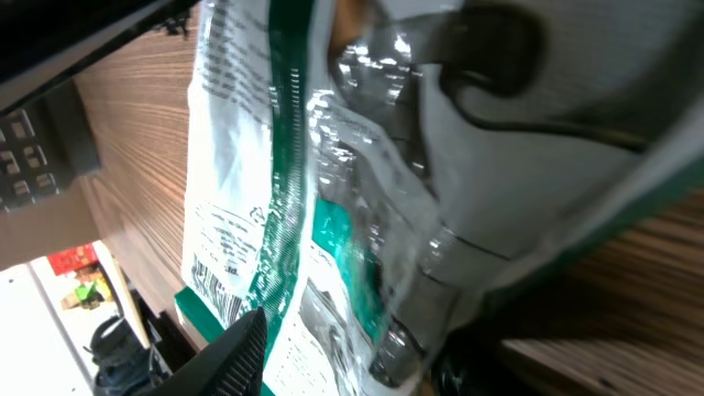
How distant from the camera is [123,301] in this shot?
191.8 cm

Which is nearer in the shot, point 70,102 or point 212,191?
point 212,191

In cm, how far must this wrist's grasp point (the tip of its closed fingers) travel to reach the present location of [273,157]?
5.5

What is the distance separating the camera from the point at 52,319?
80.08 inches

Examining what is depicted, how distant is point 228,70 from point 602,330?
0.387 ft

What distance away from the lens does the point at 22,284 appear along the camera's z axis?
1928 mm

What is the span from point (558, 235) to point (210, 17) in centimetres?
11.5

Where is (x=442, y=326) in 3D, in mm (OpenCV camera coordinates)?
(22, 30, 84)

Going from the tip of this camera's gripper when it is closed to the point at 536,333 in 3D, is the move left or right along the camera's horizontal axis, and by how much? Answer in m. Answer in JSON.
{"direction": "right", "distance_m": 0.040}

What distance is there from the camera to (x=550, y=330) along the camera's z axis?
72 millimetres

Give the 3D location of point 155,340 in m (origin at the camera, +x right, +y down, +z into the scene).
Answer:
(-0.226, 0.168, 0.415)

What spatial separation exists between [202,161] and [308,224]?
0.226ft

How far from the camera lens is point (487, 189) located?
0.066 m

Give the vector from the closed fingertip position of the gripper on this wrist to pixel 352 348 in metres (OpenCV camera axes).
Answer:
(0.001, 0.010, 0.010)

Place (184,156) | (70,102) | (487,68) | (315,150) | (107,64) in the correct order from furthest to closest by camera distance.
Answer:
(70,102), (107,64), (184,156), (315,150), (487,68)

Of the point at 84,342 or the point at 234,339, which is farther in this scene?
the point at 84,342

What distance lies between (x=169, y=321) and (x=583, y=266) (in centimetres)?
45.0

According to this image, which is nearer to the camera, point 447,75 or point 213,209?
point 447,75

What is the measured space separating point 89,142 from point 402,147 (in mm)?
431

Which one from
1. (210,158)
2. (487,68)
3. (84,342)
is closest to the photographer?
(487,68)

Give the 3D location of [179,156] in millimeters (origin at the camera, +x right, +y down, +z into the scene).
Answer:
(-95, -23, 200)

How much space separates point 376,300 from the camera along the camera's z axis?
0.092 metres

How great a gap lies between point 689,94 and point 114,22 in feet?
0.308

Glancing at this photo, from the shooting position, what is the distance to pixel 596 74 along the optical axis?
52 mm

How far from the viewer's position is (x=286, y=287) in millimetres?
125

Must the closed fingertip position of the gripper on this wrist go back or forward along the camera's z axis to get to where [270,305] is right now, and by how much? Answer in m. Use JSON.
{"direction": "forward", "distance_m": 0.040}

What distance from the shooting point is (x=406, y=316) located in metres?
0.087
